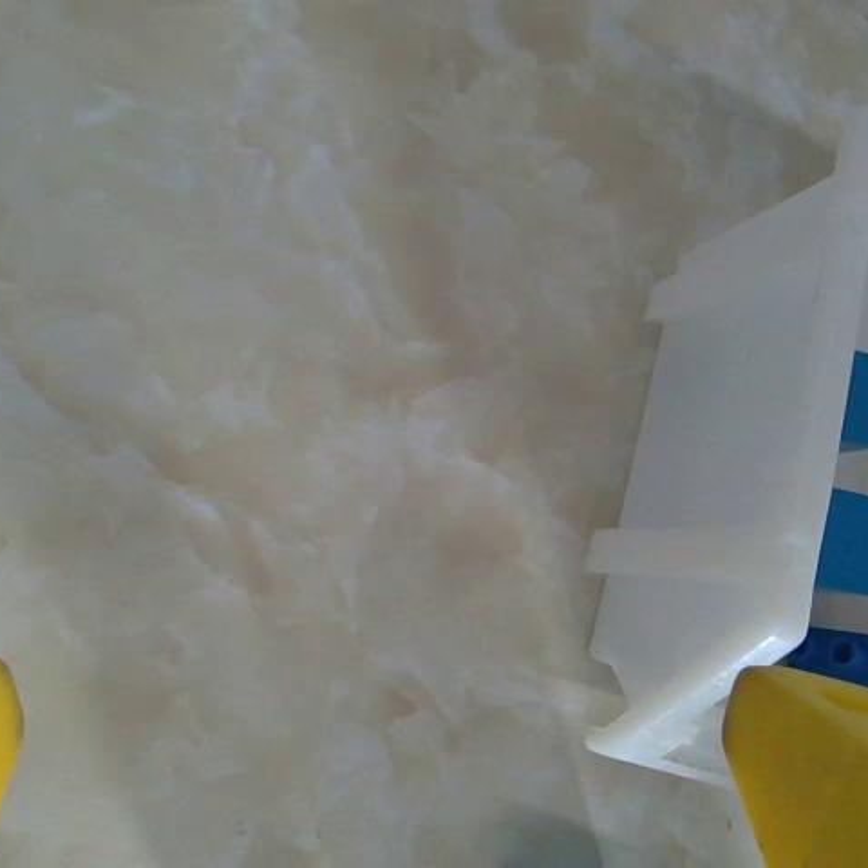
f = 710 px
### Fill the blank with left or right so the sentence is correct for the camera view: 'The gripper is not to the ___ of the blue lego near column 861, row 433.'
right

### To get the blue lego near column 861, row 433 out of the picture by the longest sideways route, do I slide it left or right?
left

